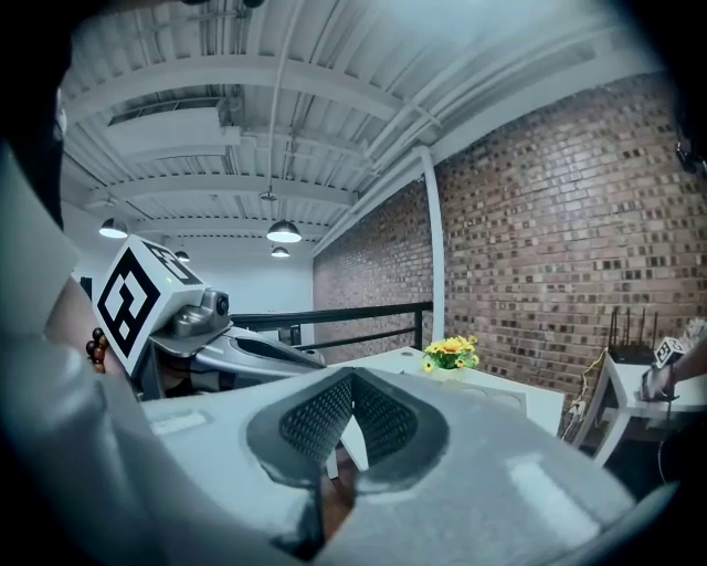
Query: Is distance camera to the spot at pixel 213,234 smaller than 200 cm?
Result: no
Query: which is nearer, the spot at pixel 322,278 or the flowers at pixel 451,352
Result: The flowers at pixel 451,352 is in front.
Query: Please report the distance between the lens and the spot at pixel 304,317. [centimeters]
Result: About 100.0 cm from the camera.
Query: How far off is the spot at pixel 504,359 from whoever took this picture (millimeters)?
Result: The spot at pixel 504,359 sits about 908 mm away.
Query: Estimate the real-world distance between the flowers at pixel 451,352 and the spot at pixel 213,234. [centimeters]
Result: About 637.5 cm.
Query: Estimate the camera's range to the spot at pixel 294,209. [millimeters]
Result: Somewhere near 3510 mm.
